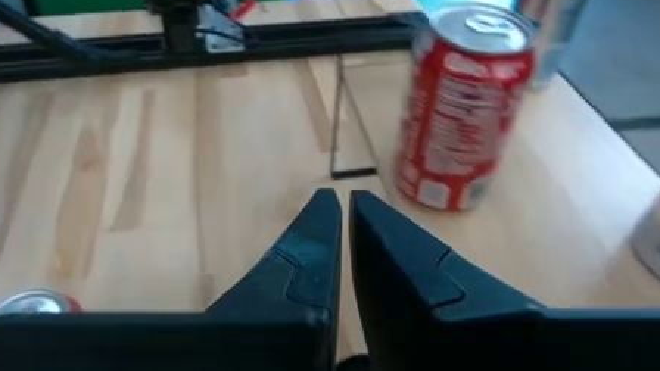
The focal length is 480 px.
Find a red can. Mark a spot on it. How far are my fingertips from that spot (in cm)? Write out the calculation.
Where the fingertips would meet: at (354, 214), depth: about 10.9 cm
Red can: at (473, 49), depth: about 23.8 cm
Ahead = object depth - fingertip depth = 23.8 - 10.9 = 12.9 cm
Right of the fingertips: about 7.2 cm
Down from the fingertips: about -6.0 cm
Distance = sqrt(ahead^2 + right^2 + down^2) = sqrt(12.9^2 + 7.2^2 + (-6.0)^2) = 15.9 cm
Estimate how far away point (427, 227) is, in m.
0.303
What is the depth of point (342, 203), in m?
0.466
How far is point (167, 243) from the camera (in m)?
0.469
